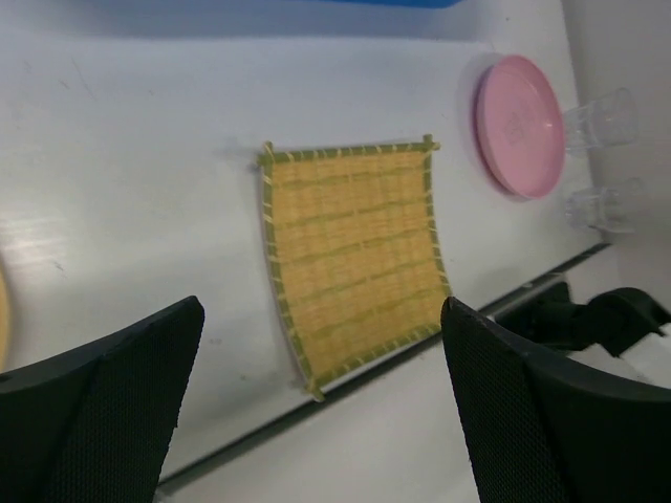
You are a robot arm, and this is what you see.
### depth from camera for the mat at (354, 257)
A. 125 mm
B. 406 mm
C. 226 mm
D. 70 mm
B

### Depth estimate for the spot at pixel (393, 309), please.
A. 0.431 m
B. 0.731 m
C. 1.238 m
A

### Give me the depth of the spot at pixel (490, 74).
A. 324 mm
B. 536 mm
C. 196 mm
B

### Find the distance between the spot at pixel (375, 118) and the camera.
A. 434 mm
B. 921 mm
A

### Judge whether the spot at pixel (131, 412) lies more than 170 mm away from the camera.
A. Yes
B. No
B

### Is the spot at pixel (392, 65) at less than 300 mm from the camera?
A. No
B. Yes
A

